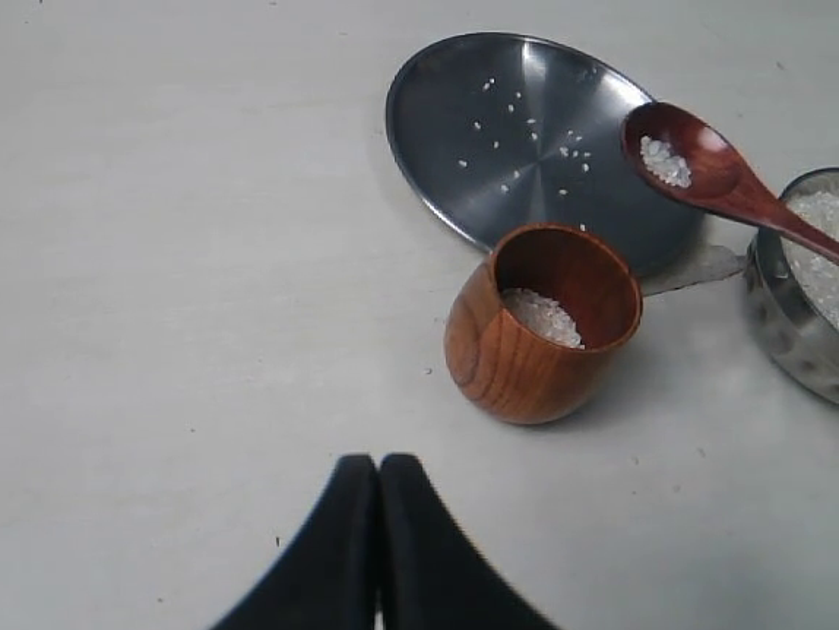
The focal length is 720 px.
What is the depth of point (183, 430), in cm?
31.7
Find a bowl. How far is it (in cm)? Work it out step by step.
Location: (525, 379)
Edges: (483, 408), (597, 237)
Span in pixels = √((597 - 483)² + (408 - 237)²) = 206 px
True span ≈ 9.2 cm
Depth = focal length · true span / span in pixels = 720 · 9.2 / 206 = 32.2 cm
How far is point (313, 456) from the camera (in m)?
0.32
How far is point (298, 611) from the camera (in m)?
0.07
